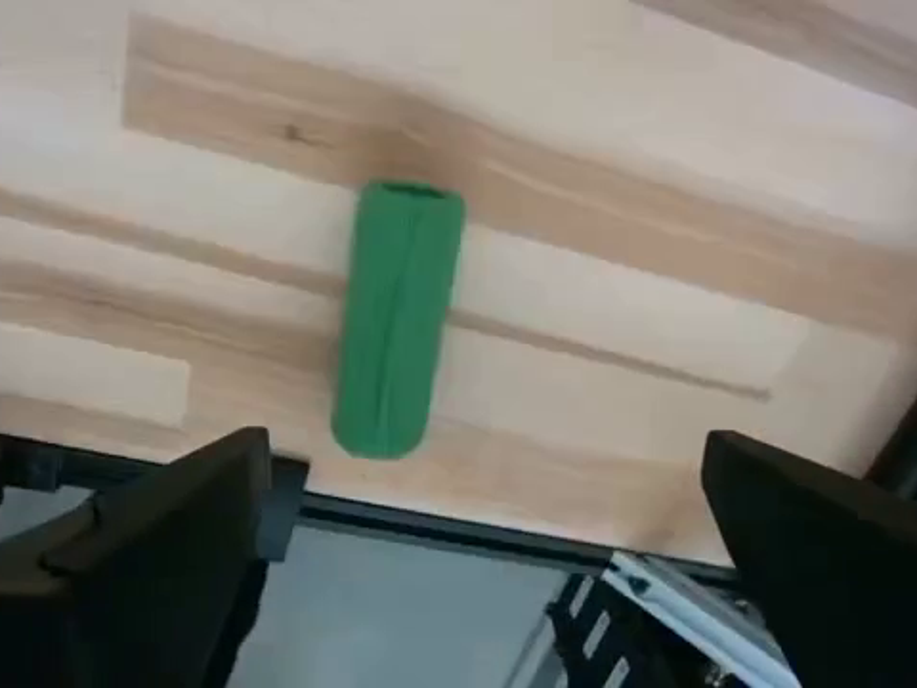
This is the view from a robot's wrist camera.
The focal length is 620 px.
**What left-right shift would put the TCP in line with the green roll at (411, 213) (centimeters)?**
left 1.7

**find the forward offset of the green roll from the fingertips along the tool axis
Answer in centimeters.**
11.3

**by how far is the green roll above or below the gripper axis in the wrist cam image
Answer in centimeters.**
up 2.5

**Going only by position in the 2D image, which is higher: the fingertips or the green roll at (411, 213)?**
the green roll at (411, 213)

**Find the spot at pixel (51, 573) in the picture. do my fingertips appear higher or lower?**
higher

